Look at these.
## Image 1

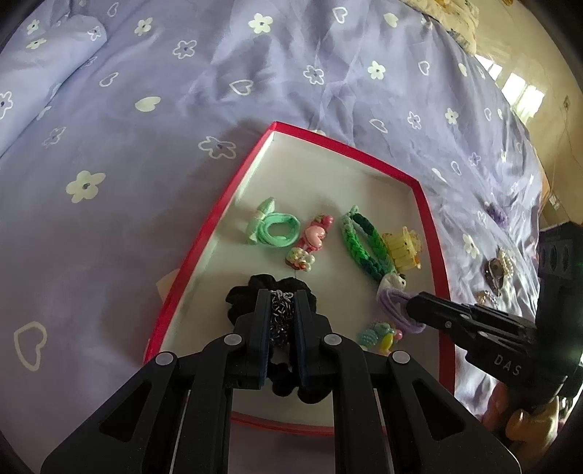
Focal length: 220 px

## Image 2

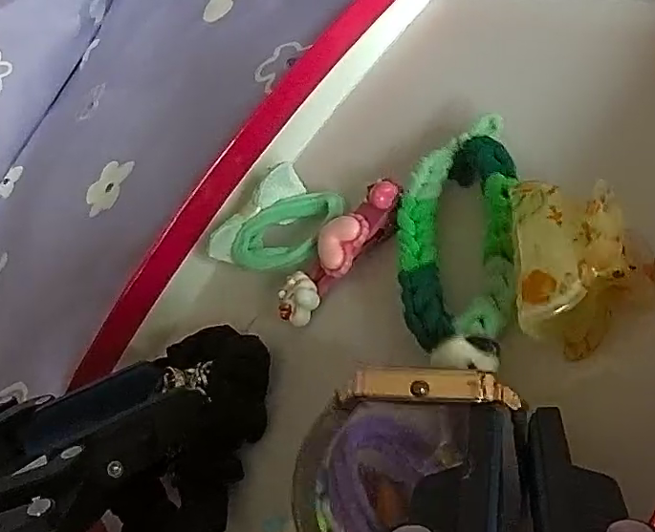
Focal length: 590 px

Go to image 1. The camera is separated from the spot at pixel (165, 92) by 0.244 m.
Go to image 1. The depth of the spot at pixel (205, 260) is 0.150 m.
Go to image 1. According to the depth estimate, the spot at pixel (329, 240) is 0.196 m from the camera.
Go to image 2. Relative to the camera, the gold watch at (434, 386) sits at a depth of 0.127 m.
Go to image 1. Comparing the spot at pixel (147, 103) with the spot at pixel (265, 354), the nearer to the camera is the spot at pixel (265, 354).
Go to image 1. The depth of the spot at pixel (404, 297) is 0.150 m.
